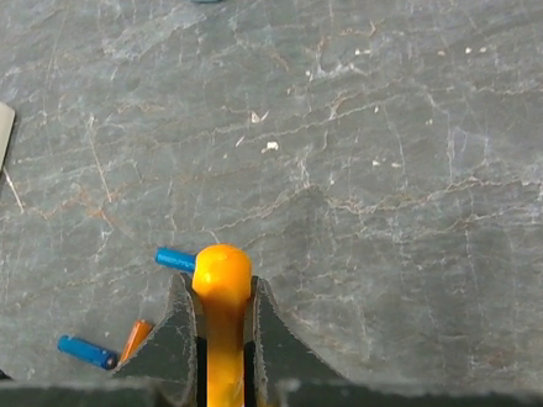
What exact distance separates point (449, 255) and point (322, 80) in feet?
0.43

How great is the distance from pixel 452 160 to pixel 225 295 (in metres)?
0.17

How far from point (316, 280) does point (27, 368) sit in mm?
207

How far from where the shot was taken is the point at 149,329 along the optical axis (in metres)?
0.28

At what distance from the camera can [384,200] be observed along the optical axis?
25.7 cm

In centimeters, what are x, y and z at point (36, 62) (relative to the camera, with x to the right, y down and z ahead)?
(-21.3, -12.8, 42.8)

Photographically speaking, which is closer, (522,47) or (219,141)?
(522,47)

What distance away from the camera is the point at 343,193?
267mm

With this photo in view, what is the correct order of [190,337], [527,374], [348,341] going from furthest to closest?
[348,341]
[527,374]
[190,337]

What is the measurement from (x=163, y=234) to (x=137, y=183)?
4.8cm

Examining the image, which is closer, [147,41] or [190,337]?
[190,337]

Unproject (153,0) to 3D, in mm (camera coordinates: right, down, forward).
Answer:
(-96, -164, 392)

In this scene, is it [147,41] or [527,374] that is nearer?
[527,374]

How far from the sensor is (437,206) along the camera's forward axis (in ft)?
0.81

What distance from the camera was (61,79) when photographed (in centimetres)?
40.4

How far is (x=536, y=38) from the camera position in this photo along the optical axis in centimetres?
25.8

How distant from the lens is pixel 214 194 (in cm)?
29.9

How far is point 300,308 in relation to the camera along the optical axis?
0.25 meters

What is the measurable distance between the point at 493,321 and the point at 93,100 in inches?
12.50

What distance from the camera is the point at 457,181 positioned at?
246mm

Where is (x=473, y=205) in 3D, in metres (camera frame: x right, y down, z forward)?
(0.097, 0.001, 0.239)

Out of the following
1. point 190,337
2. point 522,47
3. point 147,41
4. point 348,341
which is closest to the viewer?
point 190,337

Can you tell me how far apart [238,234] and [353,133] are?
87mm
